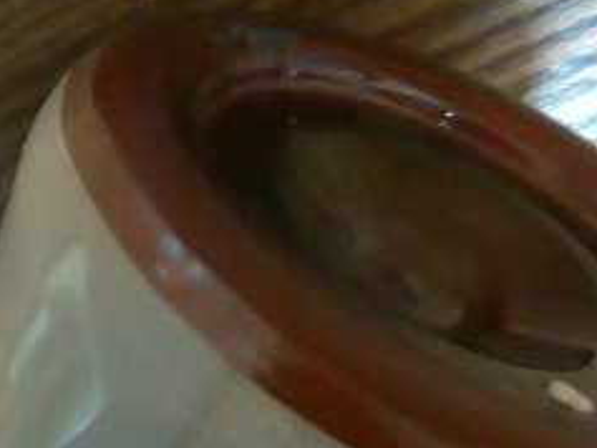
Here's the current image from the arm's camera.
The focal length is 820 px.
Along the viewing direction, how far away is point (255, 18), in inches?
3.5 inches
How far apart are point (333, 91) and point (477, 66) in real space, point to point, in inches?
0.8 inches
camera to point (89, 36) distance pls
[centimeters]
9.1 centimeters
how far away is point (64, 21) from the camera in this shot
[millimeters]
89 millimeters
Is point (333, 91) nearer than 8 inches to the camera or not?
yes
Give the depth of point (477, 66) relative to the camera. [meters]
0.098 meters
